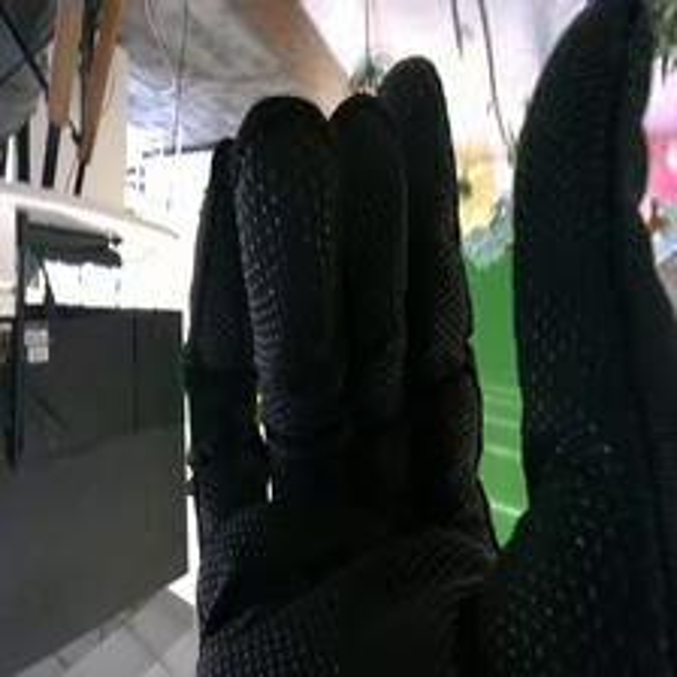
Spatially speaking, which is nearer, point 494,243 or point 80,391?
point 494,243

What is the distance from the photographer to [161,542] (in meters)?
0.740

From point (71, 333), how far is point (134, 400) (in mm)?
130

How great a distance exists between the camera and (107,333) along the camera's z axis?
67.6 centimetres

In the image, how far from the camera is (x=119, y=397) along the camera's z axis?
2.256ft

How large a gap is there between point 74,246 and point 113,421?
0.216 metres

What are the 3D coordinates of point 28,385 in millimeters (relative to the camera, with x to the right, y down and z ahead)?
(-551, 48, 596)

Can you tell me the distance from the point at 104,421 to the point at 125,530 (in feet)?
0.436

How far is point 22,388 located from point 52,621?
0.795 ft

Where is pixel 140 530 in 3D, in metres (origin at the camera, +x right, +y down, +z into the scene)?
(-0.423, 0.229, 0.712)

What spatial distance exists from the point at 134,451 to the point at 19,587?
0.203 meters

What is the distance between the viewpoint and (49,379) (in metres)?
0.614

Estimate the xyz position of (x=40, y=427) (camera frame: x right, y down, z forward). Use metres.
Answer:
(-0.537, 0.092, 0.604)

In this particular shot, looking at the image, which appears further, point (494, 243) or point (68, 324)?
point (68, 324)

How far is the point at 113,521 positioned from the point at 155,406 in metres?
0.146

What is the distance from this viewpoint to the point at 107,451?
0.672 m

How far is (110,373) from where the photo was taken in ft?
2.225

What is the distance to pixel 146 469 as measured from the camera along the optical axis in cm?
72.1

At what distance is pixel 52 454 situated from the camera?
2.015 feet

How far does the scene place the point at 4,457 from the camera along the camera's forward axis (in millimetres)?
574
